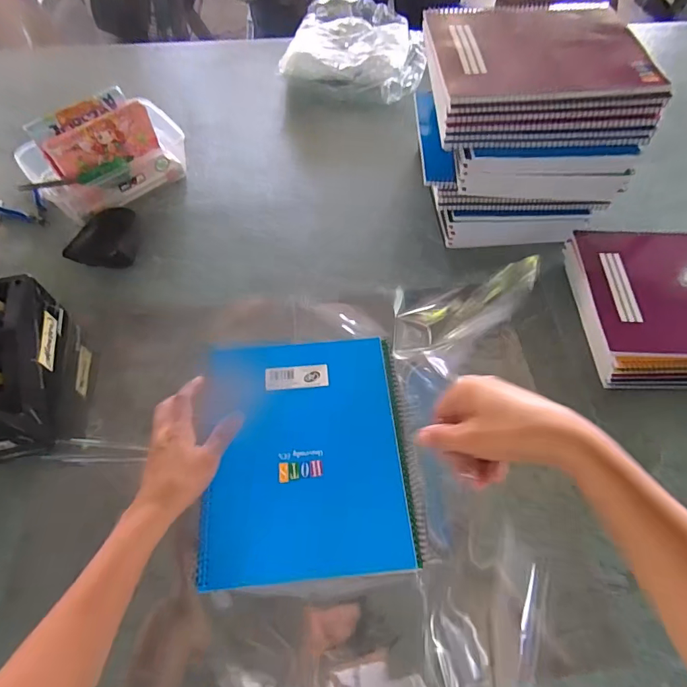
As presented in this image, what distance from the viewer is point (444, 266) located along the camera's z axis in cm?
65.9

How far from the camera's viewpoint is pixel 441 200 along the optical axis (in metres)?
0.62

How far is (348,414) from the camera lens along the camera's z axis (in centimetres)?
47.0

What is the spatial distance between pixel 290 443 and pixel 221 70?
0.95 m

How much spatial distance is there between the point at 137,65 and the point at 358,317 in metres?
0.92

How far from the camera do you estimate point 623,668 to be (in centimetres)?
40.7

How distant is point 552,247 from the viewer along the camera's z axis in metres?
0.67

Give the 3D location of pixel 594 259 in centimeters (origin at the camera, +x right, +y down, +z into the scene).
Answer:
(34.2, -11.5, 58.9)

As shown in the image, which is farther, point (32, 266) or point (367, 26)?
point (367, 26)

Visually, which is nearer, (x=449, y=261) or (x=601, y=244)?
(x=601, y=244)

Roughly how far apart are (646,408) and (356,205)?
19.91 inches

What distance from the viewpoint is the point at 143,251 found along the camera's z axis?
0.65 meters

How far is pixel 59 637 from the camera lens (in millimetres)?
304

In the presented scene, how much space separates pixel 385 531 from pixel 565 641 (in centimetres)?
22.0

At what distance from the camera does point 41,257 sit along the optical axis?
0.66m

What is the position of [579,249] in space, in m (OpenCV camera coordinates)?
(0.327, -0.130, 0.598)

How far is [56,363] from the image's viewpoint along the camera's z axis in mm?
549

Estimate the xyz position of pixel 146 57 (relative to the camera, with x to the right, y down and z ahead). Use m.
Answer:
(-0.485, -0.703, 1.059)

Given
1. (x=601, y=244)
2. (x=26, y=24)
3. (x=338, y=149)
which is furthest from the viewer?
(x=26, y=24)

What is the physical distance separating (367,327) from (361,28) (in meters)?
0.73

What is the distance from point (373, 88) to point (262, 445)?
75.4cm

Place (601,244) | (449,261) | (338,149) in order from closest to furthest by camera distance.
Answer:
1. (601,244)
2. (449,261)
3. (338,149)

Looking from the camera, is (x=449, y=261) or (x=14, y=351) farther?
(x=449, y=261)
